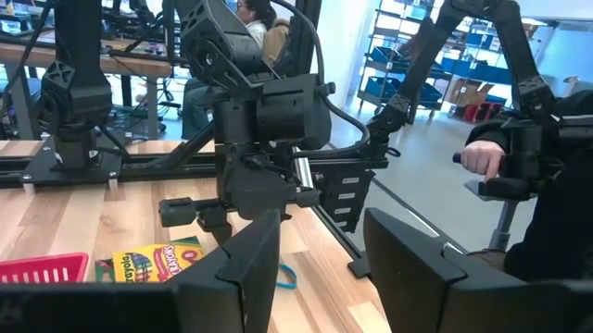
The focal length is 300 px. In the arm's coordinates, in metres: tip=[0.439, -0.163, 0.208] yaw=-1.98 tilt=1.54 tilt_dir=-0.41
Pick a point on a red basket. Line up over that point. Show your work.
Red basket: pixel (60, 268)
Spot straight below the gripper: below the picture
Gap right in the picture ~ -0.209 m
Gap up in the picture ~ 0.125 m
Picture right, in the arm's axes = (cos(yaw), sin(yaw)) = (cos(-1.98), sin(-1.98)) = (-0.398, -0.917)
Picture up, in the arm's axes = (-sin(yaw), cos(yaw)) = (0.917, -0.398)
Move = gap right * picture right + gap up * picture up = -0.209 * (-0.398, -0.917) + 0.125 * (0.917, -0.398) = (0.198, 0.142) m
New position = tip + move = (0.439, -0.163) + (0.198, 0.142) = (0.637, -0.021) m
Distance to move = sqrt(0.198**2 + 0.142**2) = 0.244 m
Lined up before moving (within 0.02 m)? 0.244 >= 0.02, so no
